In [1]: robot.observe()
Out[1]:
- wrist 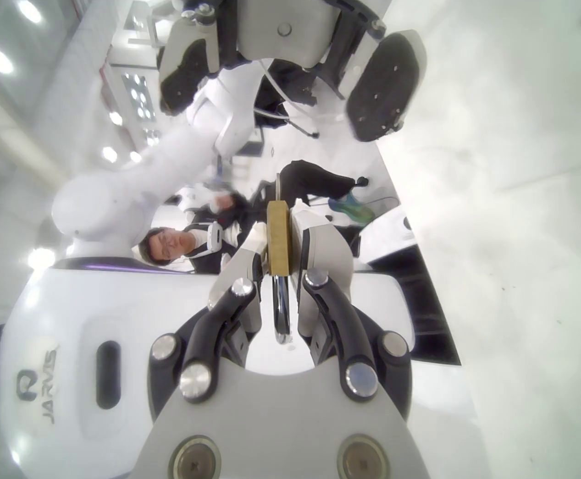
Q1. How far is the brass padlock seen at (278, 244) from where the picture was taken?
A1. 3.8 inches

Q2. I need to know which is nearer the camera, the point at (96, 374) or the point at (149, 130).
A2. the point at (96, 374)

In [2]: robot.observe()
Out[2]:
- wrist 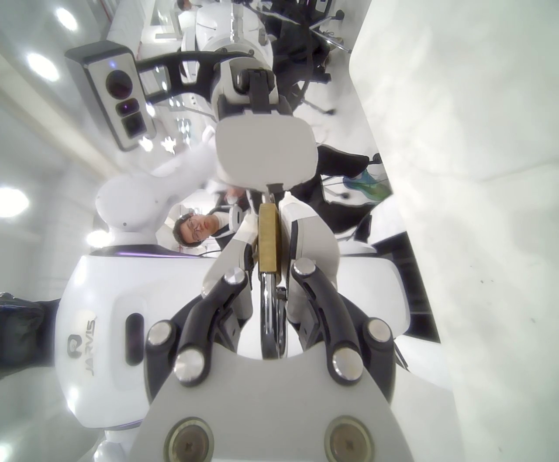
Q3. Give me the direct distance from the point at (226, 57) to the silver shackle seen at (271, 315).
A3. 8.4 inches

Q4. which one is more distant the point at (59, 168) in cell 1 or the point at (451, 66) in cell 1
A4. the point at (59, 168) in cell 1

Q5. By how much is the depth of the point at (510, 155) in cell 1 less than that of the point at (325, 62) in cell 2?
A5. 56.8 inches

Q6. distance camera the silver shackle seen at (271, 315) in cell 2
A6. 3.7 inches

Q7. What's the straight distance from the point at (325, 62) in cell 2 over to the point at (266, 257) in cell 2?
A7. 81.5 inches

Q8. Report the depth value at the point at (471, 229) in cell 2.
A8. 8.2 inches

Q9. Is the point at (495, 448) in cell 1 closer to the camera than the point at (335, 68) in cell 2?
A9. yes

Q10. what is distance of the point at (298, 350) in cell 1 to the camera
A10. 12.8 inches

